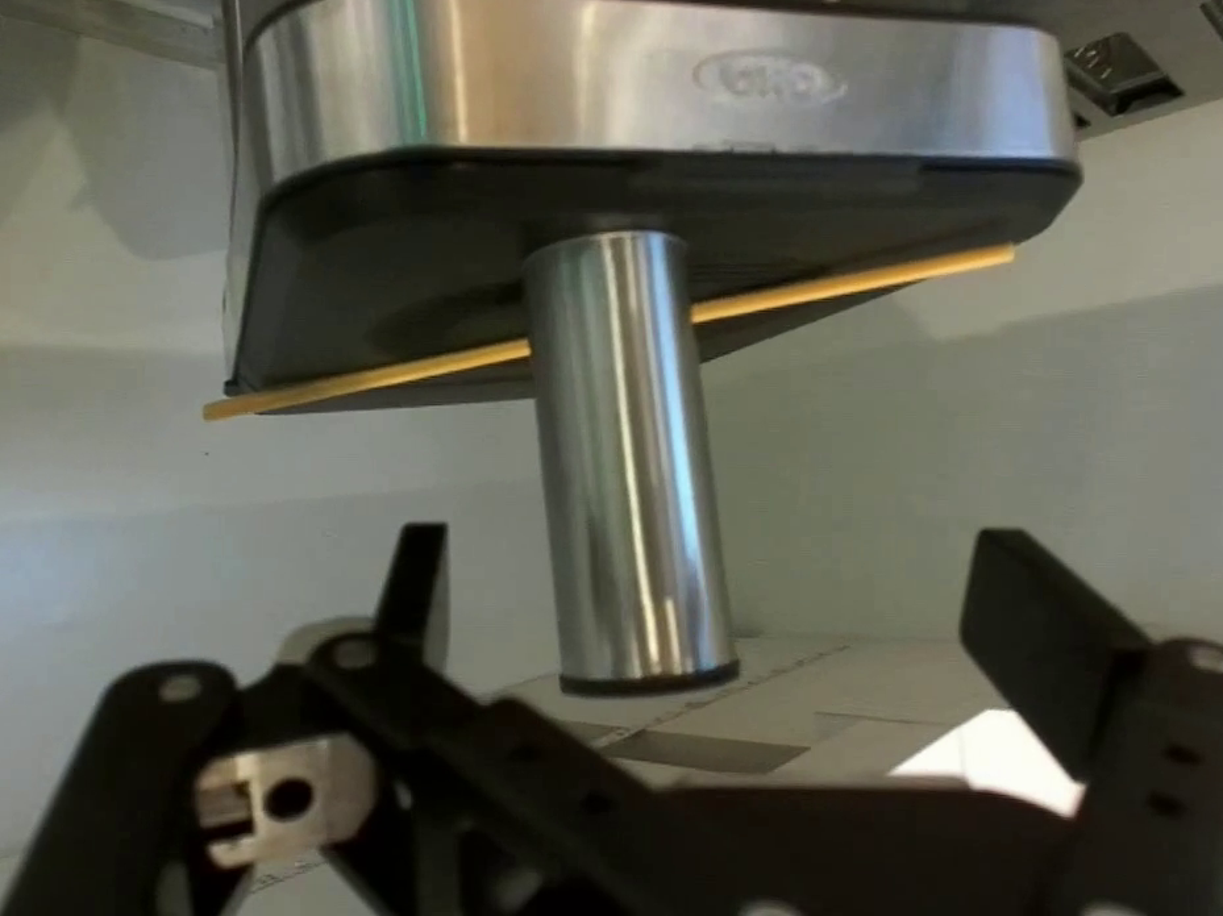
[request] If you measured the metal container with a tape, what would you get along its longest side?
A. 0.155 meters
B. 0.301 meters
C. 0.080 meters
[reply] C.
[request] Could you tell me whether the metal container would fit into a gap 0.018 meters wide?
A. No
B. Yes
[reply] A.
[request] Find the distance between the coffee maker seen at [581, 87] and the metal container seen at [620, 444].
A. 0.059 meters
B. 0.130 meters
[reply] A.
